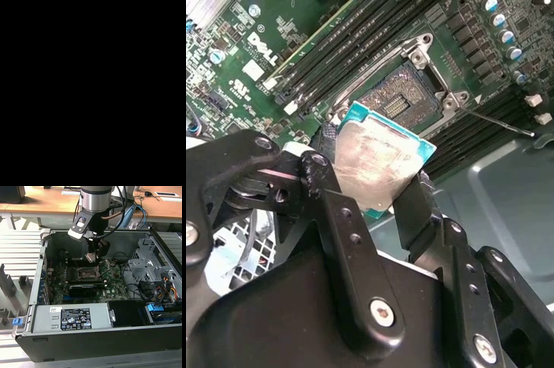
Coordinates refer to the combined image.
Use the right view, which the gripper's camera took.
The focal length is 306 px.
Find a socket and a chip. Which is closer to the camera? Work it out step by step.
Socket: at (403, 92), depth ≈ 24.2 cm
Chip: at (380, 164), depth ≈ 14.0 cm
Depths: 14.0 < 24.2
Closer to the camera: chip
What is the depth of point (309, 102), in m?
0.24
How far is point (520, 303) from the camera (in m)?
0.10
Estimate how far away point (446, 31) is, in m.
0.22
